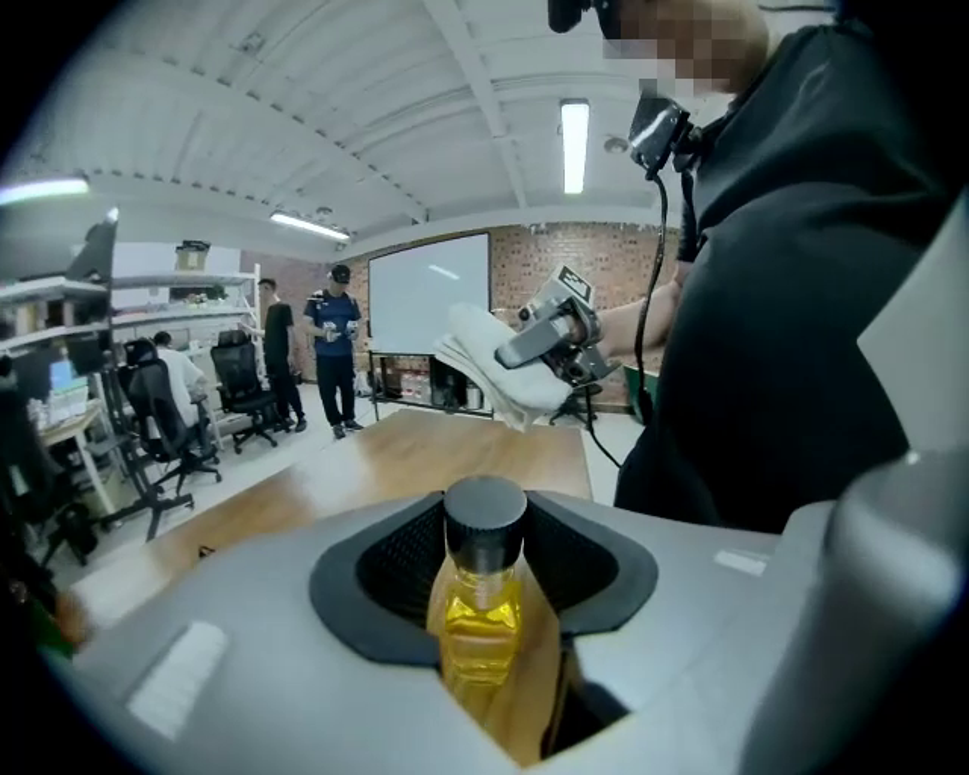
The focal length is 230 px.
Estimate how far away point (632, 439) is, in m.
2.11
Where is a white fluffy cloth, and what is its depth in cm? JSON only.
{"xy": [523, 394], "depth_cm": 23.1}
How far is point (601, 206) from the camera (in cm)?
236.4
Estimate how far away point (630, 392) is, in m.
2.62
